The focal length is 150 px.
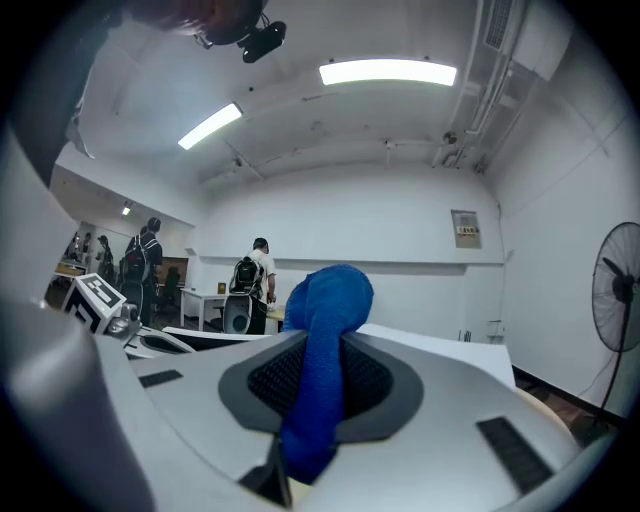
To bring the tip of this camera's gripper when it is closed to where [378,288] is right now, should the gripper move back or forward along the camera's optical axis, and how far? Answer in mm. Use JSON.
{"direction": "forward", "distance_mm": 1789}

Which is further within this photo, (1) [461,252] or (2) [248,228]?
(2) [248,228]

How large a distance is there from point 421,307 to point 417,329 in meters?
0.295

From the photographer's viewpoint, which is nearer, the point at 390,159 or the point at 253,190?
the point at 390,159

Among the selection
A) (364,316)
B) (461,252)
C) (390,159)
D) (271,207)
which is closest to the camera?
(364,316)

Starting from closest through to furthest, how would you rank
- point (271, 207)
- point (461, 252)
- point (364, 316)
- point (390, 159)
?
point (364, 316), point (461, 252), point (390, 159), point (271, 207)

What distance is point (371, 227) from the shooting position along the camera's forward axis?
6.493 feet

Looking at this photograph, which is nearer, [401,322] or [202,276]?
[401,322]

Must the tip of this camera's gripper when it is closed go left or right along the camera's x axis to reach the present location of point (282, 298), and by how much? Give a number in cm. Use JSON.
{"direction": "left", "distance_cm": 62.1}

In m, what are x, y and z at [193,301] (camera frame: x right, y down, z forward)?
(-2.818, 0.961, 2.618)

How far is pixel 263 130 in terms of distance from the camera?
181.9cm

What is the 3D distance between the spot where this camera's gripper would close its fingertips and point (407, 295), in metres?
2.050

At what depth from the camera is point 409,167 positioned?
195.5 centimetres

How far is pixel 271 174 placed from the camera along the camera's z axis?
8.538 ft

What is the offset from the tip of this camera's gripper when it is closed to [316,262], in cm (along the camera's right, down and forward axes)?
(-8.7, 2.2, 208.6)

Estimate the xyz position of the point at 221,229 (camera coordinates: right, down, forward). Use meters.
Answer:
(-2.118, -0.584, 2.775)

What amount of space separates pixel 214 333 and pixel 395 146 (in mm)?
2551

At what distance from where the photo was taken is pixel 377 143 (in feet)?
5.864

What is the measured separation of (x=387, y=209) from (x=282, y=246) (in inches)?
65.07

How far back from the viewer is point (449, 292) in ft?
5.306

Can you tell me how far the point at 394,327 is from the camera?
69.10 inches

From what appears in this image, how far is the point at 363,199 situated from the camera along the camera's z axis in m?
2.071

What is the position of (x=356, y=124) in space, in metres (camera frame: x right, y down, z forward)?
(0.468, -1.859, 1.676)

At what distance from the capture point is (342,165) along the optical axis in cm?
226.6

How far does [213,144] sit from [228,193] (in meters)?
1.130

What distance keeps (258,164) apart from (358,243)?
221.9 centimetres

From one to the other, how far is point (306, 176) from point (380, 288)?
7.076 feet
